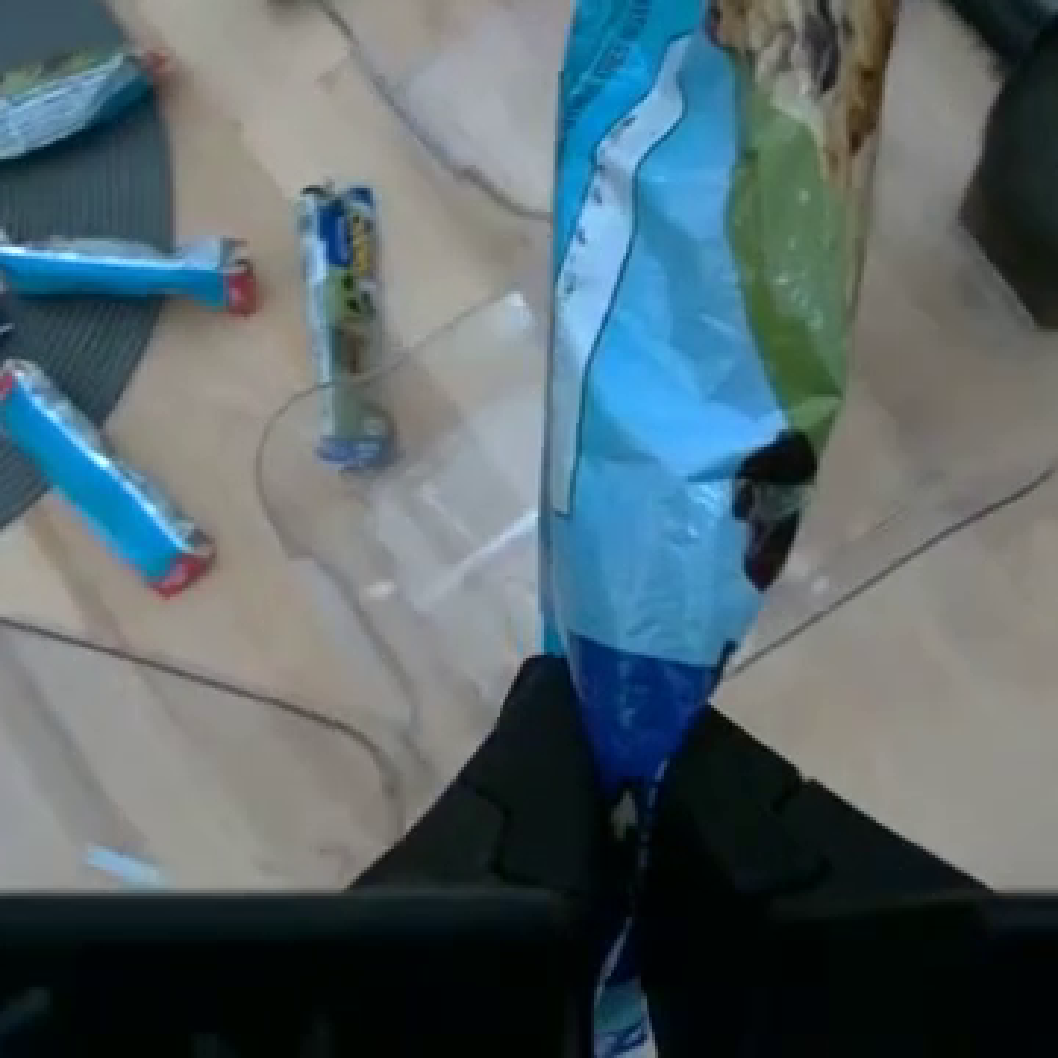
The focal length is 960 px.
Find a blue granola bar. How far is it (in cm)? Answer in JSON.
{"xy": [692, 354], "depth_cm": 7.2}
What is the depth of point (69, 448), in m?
0.426
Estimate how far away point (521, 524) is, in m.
0.431
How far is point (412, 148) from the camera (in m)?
0.459
